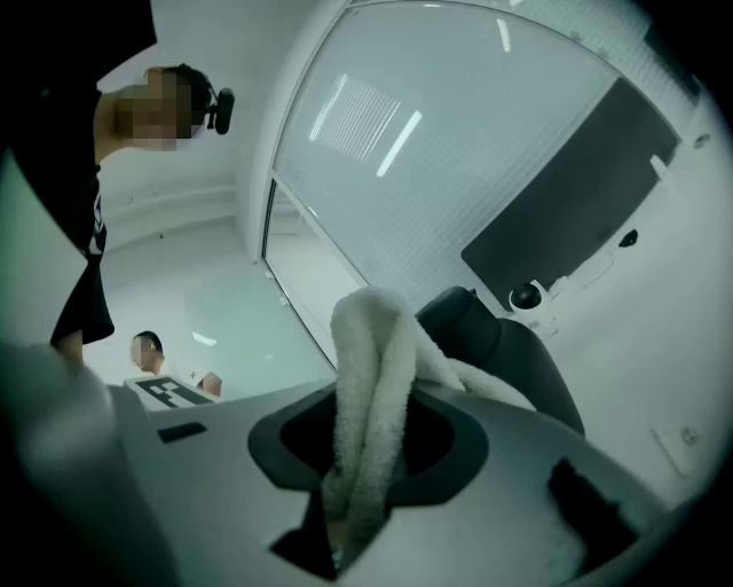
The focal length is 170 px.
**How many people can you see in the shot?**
There are two people in view.

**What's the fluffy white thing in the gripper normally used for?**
Drying or wiping things

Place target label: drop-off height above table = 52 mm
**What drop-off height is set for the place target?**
The drop-off height is set to 52 mm above the table.

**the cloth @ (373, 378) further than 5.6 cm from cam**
Yes.

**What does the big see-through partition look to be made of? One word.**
Glass

